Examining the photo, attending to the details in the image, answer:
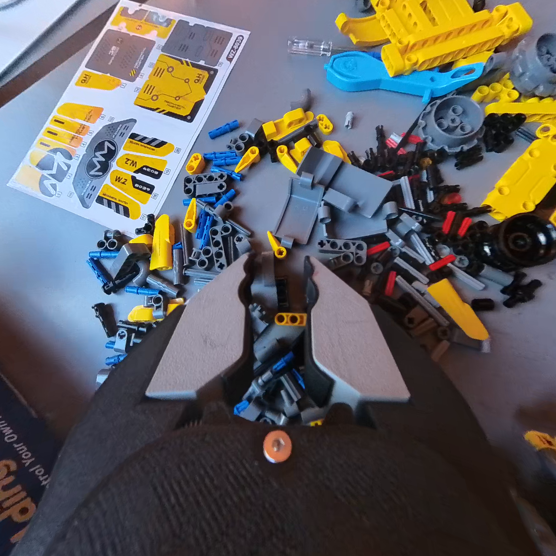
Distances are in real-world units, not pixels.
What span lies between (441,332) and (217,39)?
277 millimetres

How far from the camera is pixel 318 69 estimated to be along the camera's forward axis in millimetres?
184

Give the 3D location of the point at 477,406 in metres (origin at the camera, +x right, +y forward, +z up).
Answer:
(0.114, 0.135, -0.073)

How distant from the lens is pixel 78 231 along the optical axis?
0.179 metres

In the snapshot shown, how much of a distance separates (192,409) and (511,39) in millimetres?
277

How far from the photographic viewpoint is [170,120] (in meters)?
0.189

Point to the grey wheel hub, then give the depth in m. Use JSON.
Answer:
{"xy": [451, 124], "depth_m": 0.154}

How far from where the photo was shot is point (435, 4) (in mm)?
174

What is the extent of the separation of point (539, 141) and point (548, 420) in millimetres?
168

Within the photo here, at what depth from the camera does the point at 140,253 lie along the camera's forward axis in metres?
0.156

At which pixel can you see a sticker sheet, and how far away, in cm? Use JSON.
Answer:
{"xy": [124, 112], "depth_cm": 19.4}

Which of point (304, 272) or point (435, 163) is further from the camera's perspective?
point (435, 163)

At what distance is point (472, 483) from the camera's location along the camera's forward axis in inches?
1.86

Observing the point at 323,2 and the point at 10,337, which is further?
the point at 323,2

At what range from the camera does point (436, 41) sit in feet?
0.535

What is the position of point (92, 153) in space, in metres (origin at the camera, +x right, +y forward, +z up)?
(-0.146, 0.190, 0.098)

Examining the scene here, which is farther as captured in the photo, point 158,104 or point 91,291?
point 158,104

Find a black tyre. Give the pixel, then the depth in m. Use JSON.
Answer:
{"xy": [525, 238], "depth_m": 0.135}

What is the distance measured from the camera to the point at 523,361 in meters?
0.136

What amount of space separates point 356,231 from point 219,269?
0.303 ft

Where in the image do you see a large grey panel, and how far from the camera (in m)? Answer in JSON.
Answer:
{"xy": [334, 186], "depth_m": 0.160}
